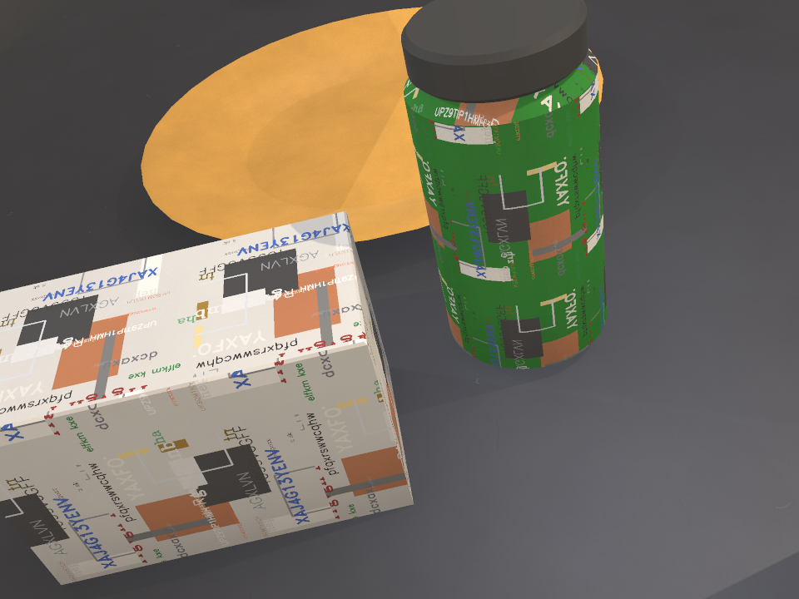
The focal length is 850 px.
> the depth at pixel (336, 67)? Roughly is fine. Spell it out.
Twenty-one inches
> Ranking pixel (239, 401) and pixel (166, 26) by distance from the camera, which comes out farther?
Pixel (166, 26)
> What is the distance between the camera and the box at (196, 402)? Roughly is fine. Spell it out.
Nine inches
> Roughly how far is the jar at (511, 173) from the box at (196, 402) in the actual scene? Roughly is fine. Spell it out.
Five inches
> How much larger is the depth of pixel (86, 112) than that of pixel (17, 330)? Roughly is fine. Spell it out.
Twelve inches
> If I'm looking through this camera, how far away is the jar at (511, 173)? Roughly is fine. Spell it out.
Ten inches
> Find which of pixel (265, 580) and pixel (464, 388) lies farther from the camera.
Pixel (464, 388)
